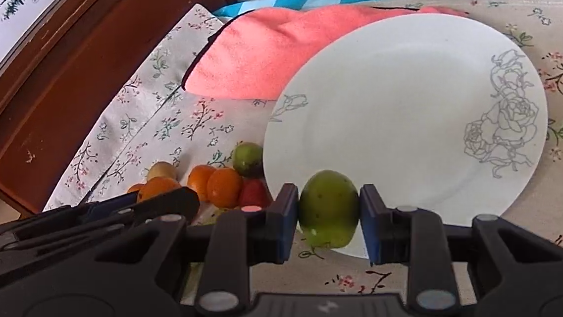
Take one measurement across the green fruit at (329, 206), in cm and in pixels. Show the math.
True span ≈ 3.2 cm
Opposite edges: (329, 170), (329, 248)
Span in pixels = 248 - 170 = 78 px
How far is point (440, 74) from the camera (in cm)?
27.4
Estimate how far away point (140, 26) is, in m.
0.456
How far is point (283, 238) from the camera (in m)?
0.095
